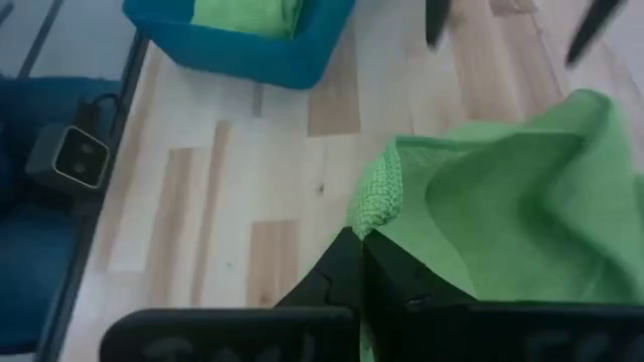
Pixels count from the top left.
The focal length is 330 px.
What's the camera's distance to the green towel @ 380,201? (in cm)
10.8 cm
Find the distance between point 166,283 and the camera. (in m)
0.253 m
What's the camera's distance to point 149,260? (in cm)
26.2 cm
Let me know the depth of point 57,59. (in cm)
147.0 cm
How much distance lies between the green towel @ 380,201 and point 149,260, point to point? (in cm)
23.0 cm
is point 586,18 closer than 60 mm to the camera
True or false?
false
